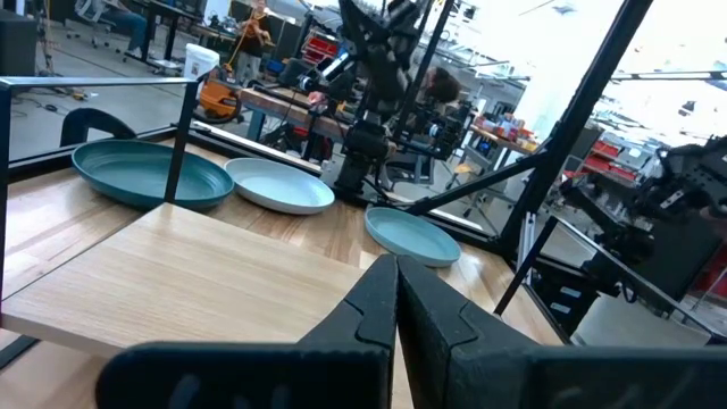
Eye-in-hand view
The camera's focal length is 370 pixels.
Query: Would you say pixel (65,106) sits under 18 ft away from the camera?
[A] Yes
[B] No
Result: [A] Yes
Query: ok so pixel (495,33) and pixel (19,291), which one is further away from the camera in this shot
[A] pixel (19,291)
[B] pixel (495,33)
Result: [B] pixel (495,33)
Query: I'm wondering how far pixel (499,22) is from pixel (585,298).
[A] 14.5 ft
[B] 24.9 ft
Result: [A] 14.5 ft
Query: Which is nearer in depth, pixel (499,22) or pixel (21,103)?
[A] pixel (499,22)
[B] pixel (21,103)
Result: [B] pixel (21,103)
